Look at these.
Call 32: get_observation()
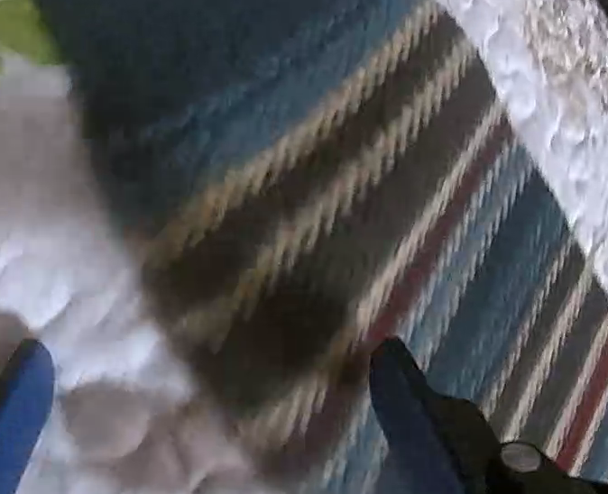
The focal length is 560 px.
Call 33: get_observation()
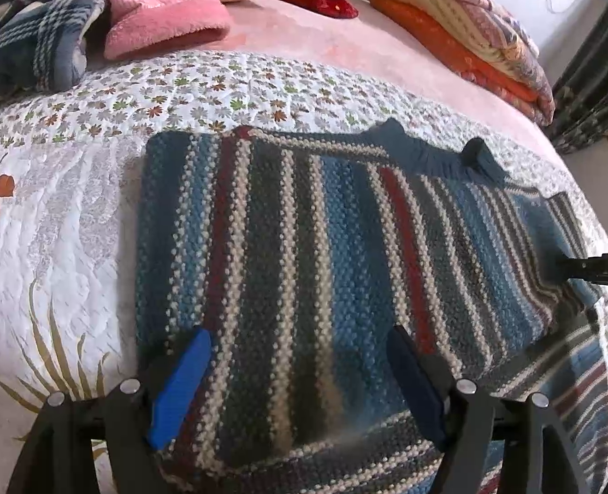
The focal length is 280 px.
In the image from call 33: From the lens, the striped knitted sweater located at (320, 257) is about 14 cm away.
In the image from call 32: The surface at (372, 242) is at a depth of 17 cm.
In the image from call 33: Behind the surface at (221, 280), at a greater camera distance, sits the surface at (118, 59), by 8 cm.
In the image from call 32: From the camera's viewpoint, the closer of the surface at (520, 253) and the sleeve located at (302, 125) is the sleeve located at (302, 125).
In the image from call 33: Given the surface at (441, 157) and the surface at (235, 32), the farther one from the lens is the surface at (235, 32).
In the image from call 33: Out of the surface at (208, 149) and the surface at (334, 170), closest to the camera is the surface at (208, 149).
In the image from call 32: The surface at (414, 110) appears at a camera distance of 19 cm.
